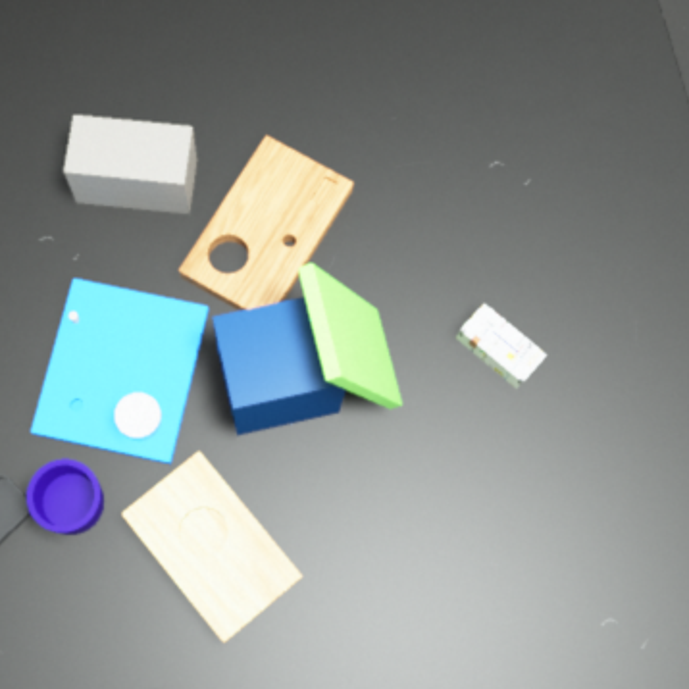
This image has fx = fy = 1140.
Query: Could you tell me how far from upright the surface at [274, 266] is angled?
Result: 90°
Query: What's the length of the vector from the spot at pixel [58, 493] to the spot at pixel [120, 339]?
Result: 12.6 centimetres
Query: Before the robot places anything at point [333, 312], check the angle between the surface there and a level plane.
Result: 67°
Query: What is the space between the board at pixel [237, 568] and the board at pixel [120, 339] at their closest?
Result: 0.8 centimetres
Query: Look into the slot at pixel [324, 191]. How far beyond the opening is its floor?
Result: 0.5 centimetres
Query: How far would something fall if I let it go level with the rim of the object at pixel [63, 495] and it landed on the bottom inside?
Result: 3.0 centimetres
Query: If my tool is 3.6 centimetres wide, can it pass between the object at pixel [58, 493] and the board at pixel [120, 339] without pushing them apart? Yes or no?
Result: no
